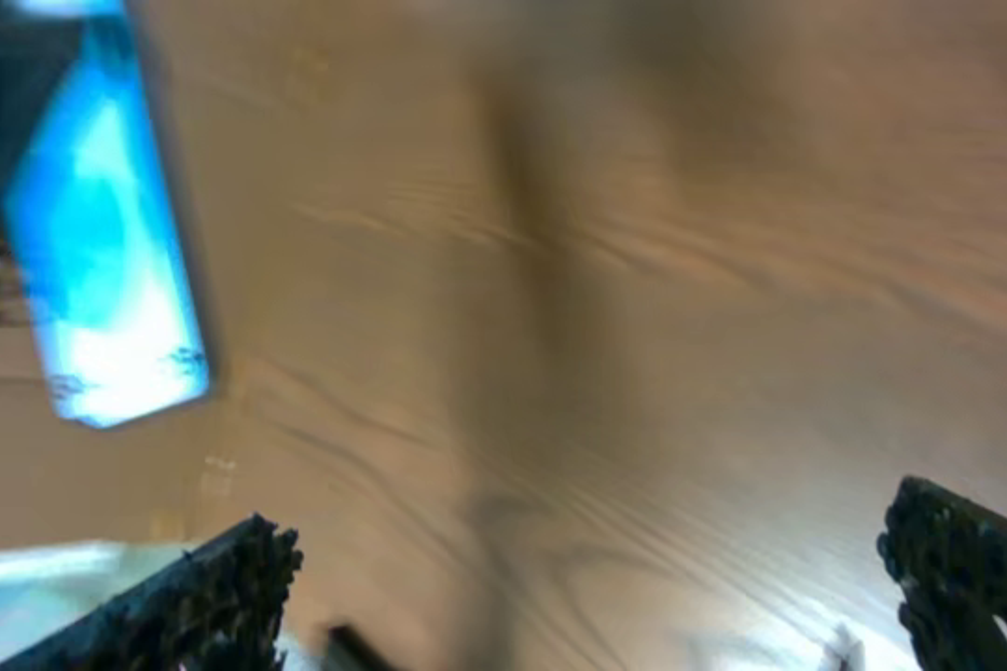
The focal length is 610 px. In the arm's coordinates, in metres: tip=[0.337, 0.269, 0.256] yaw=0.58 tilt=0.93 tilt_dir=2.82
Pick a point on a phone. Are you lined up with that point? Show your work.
Phone: pixel (88, 204)
Where the gripper would land if it went straight down: (908, 512)
Gap right in the picture: about -0.157 m
Gap up in the picture: about 0.094 m
Picture right, in the arm's axes = (cos(yaw), sin(yaw)) = (cos(0.58), sin(0.58)) = (0.836, 0.548)
Picture up, in the arm's axes = (-sin(yaw), cos(yaw)) = (-0.548, 0.836)
Move = gap right * picture right + gap up * picture up = -0.157 * (0.836, 0.548) + 0.094 * (-0.548, 0.836) = (-0.183, -0.007) m
Goal = tip + move = (0.337, 0.269) + (-0.183, -0.007) = (0.154, 0.262) m
Length of the move = sqrt((-0.183)^2 + (-0.007)^2) = 0.183 m
Lined up (within 0.02 m)? 0.183 >= 0.02, so no
